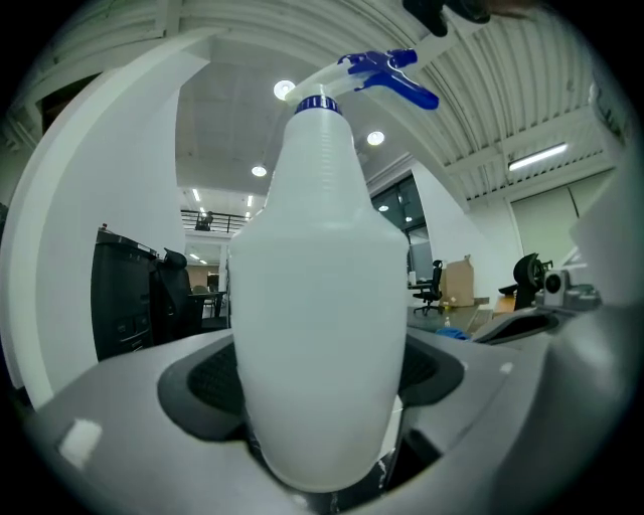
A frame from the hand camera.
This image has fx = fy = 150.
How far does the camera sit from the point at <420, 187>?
The point at <420, 187> sits about 3.89 metres away.
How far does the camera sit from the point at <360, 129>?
The point at <360, 129> sits about 3.67 metres away.
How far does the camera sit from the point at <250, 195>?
The point at <250, 195> sits about 6.39 metres away.
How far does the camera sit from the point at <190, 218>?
The point at <190, 218> sits about 4.66 metres away.
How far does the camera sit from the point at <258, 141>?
The point at <258, 141> sits about 4.00 metres away.
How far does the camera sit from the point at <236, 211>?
The point at <236, 211> sits about 7.33 metres away.
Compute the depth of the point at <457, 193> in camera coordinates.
2.17 metres from the camera.
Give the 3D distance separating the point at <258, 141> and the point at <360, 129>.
I'd say 3.22 metres.
